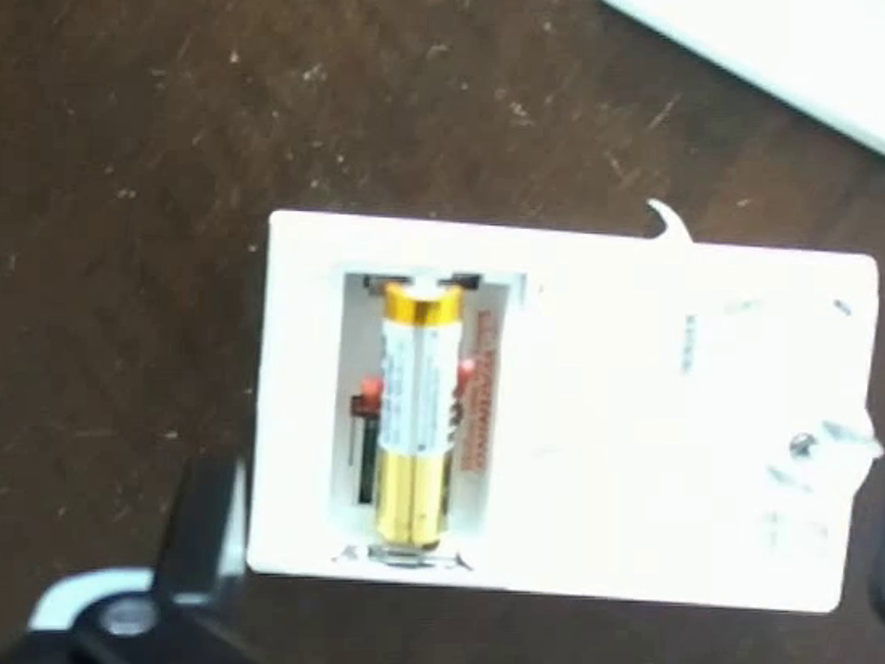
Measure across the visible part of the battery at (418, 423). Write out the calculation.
Actual size ≈ 5.3 cm
Edges: (413, 548), (424, 278)
Apparent size = √((424 − 413)² + (548 − 278)²) = 270 px
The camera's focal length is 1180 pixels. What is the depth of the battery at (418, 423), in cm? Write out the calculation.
Depth = focal length × actual size / apparent size = 1180 × 5.3 / 270 = 23.2 cm
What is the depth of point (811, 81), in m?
0.256
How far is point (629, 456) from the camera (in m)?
0.226
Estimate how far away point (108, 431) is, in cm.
26.1
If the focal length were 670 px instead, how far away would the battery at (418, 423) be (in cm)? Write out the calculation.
Depth = focal length × actual size / apparent size = 670 × 5.3 / 270 = 13.2 cm
